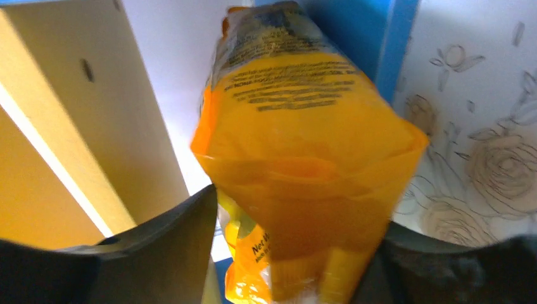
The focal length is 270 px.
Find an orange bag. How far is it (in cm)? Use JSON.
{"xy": [306, 149], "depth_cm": 7.5}
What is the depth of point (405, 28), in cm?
10.9
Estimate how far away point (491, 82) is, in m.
0.09
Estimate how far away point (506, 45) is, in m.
0.08
